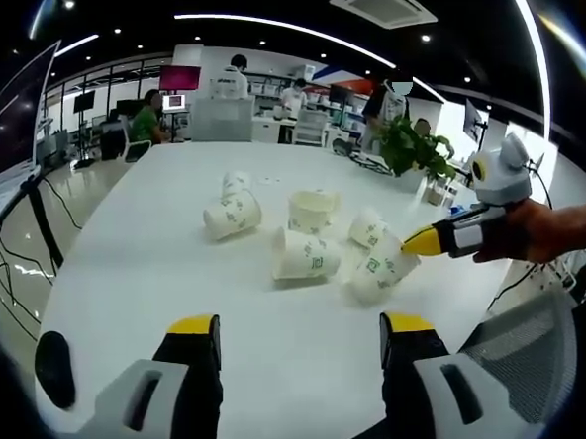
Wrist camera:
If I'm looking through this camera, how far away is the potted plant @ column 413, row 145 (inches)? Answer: approximately 27.2 inches
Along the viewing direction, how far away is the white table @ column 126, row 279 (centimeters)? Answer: approximately 22.9 centimeters
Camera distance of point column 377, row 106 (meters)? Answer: approximately 1.389 meters
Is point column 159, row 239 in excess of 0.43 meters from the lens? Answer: no
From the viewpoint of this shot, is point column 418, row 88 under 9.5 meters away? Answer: yes
